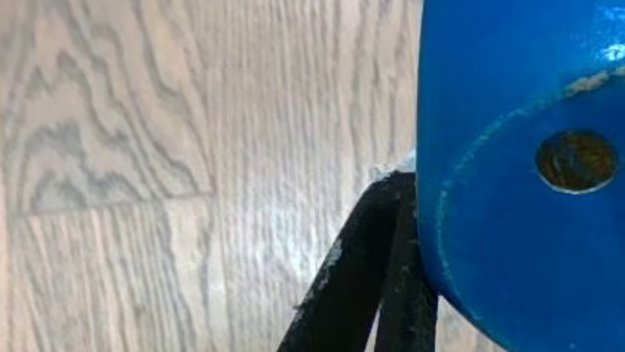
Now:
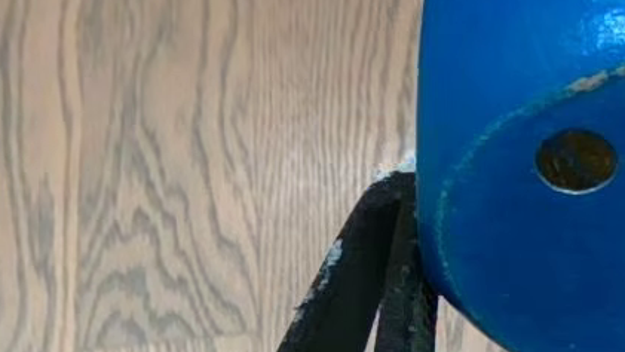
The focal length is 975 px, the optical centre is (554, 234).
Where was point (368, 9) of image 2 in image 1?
out of view
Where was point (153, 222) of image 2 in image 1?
[81, 67]
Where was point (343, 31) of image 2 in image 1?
out of view
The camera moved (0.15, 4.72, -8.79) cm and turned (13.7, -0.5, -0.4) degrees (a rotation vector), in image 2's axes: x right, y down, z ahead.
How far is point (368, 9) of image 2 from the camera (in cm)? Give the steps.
Match in image 1: out of view, so can't triangulate
Depth ≈ 71.6 cm
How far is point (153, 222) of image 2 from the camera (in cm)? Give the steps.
Match in image 1: (81, 67)
Lens distortion: small
Corrected for the turn = (81, 67) rotated by (-13.7, 0.5, 0.4) degrees = (98, 299)
Shift in y = 299 - 222 = 77 px
Pixels from centre = 299 - 234 = 65 px
Depth = (focal length · move down - pixels from centre · move ahead) / shift = (975 · 4.72 - 65 · (-8.79)) / 77 = (4602 - (-571.35)) / 77 = 5173.35 / 77 = 67.2 cm
